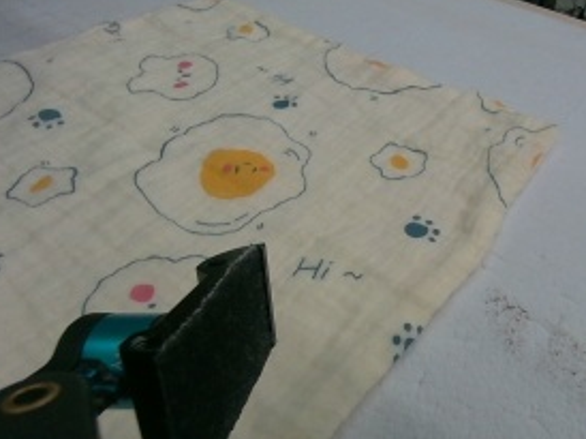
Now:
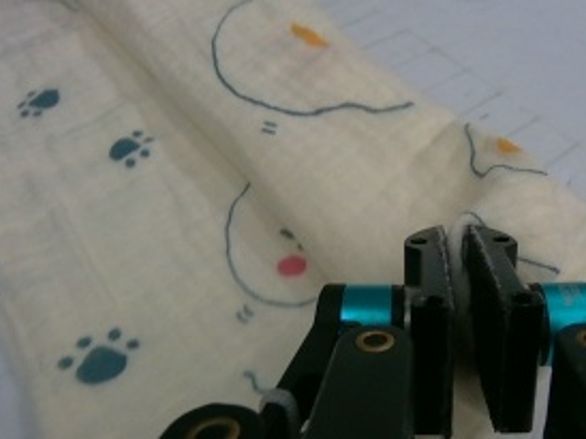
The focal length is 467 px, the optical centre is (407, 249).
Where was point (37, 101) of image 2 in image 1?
out of view
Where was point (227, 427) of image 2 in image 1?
on the gripper
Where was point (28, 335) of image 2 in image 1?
out of view
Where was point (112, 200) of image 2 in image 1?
out of view
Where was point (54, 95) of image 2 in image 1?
out of view
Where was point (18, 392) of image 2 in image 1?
out of view
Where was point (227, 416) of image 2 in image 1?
on the gripper
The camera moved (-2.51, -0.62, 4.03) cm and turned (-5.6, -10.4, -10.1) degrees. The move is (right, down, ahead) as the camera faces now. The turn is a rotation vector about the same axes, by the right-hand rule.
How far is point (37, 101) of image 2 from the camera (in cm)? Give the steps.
Same point in image 1: out of view, so can't triangulate
Depth: about 17.1 cm
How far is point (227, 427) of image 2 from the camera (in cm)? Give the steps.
Same point in image 1: it moves with the camera, so can't triangulate
Depth: about 5.6 cm
